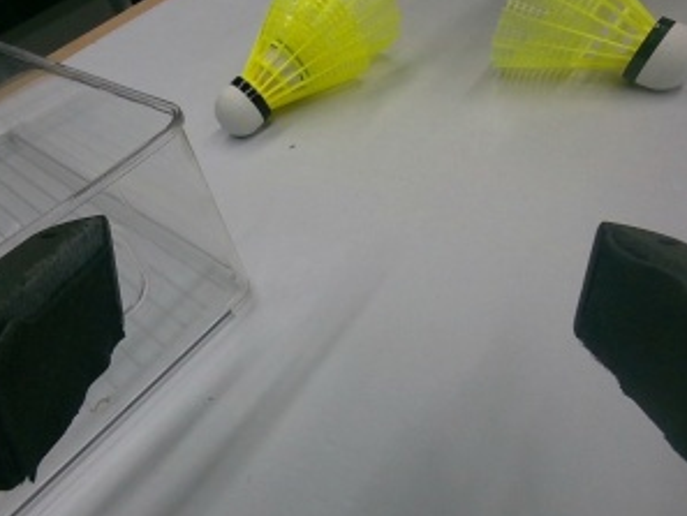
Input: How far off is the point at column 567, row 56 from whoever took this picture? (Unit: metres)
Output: 0.238 metres from the camera.
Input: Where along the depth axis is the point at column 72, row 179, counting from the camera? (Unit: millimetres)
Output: About 269 millimetres from the camera.
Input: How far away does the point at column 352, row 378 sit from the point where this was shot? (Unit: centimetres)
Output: Approximately 16.3 centimetres.
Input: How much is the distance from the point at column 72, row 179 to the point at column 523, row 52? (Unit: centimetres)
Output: Best guess: 24.4 centimetres.
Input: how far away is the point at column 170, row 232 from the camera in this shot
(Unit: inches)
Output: Roughly 5.8 inches from the viewpoint.
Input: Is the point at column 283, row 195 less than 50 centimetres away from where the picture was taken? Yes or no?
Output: yes
